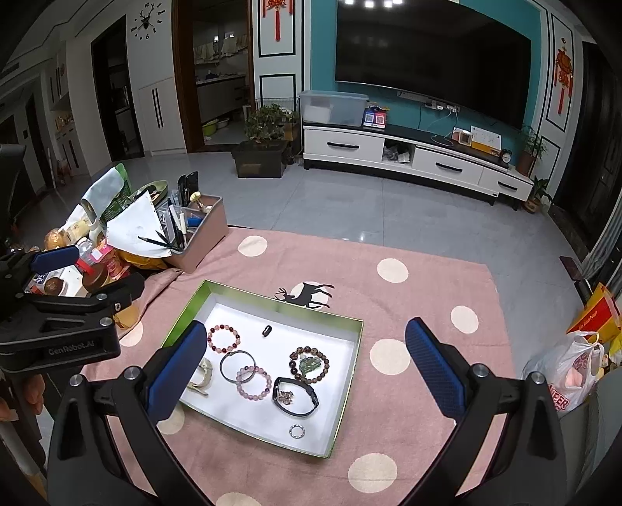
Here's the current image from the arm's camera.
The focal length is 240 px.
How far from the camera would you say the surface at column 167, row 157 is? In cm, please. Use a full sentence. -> From where the picture was taken, the surface at column 167, row 157 is about 233 cm away.
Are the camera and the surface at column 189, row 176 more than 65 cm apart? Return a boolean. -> False
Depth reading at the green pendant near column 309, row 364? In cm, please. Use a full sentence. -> The z-distance from the camera to the green pendant near column 309, row 364 is 35 cm.
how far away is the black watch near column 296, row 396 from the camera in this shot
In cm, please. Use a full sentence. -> The black watch near column 296, row 396 appears at a camera distance of 31 cm.
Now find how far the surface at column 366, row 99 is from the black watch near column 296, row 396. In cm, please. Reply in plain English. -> Straight-line distance, the black watch near column 296, row 396 to the surface at column 366, row 99: 168 cm.
